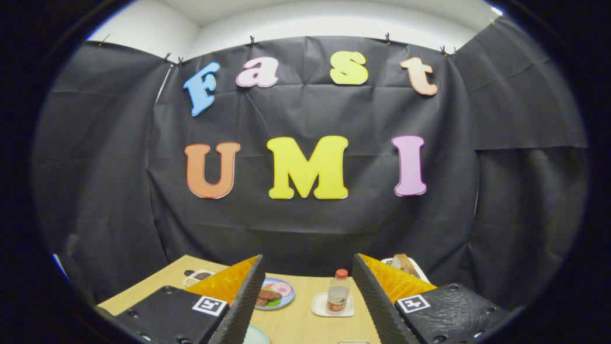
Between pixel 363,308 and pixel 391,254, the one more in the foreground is pixel 363,308.
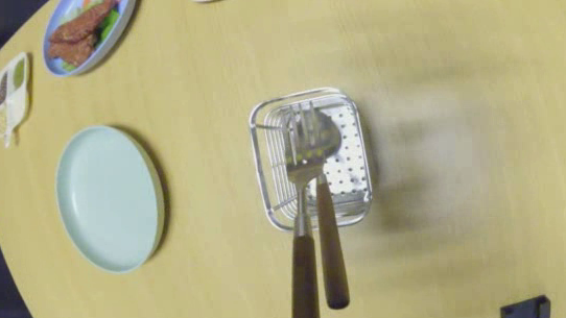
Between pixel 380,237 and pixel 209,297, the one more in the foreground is pixel 380,237.
